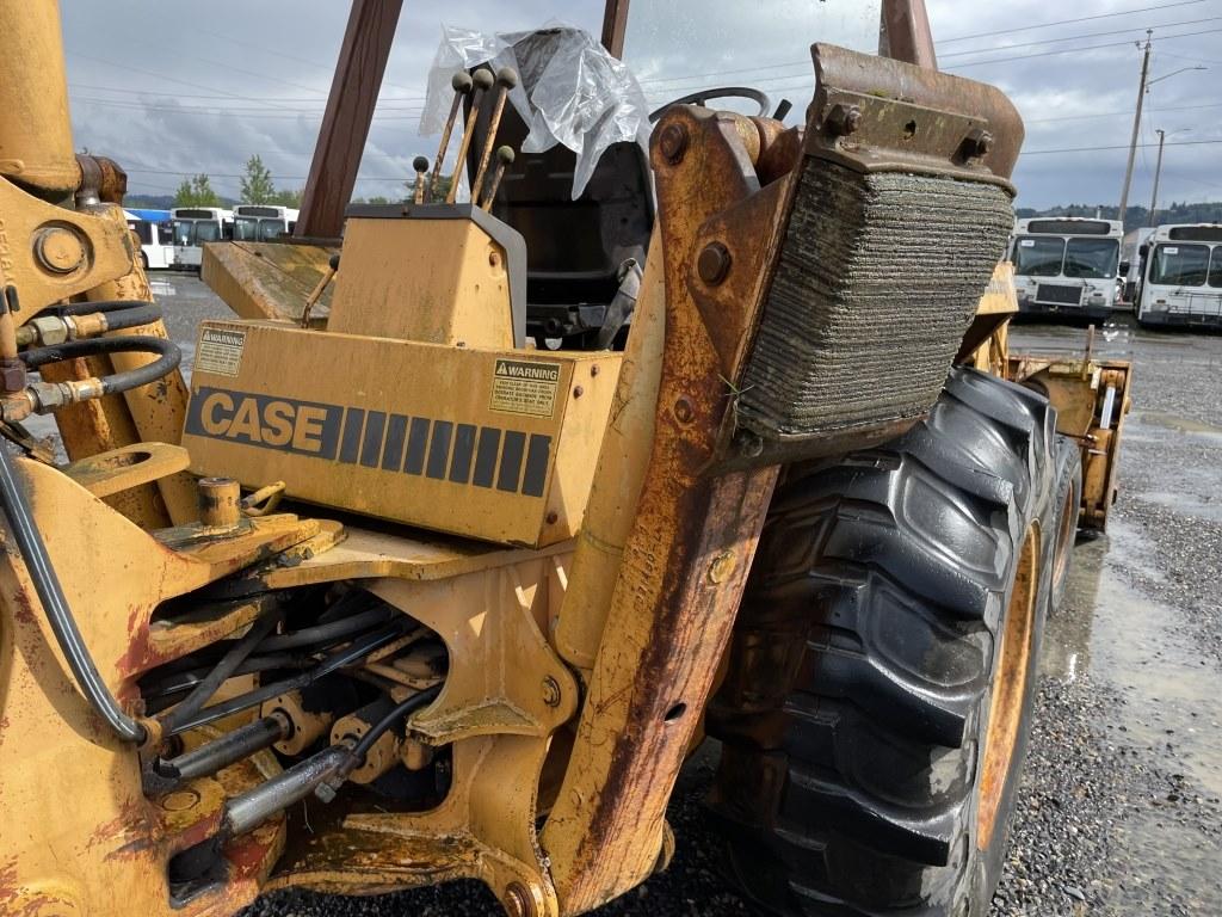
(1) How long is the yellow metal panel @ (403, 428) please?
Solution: Estimated 2.2ft.
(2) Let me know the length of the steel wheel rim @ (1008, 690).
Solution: That's around 2.2ft.
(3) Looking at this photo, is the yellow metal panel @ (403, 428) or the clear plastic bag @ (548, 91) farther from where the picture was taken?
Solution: The clear plastic bag, I'd say.
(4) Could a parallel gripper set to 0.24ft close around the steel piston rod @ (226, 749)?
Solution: Yes.
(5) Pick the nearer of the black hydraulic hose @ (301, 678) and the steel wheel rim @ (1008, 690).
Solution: The black hydraulic hose is closer to the camera.
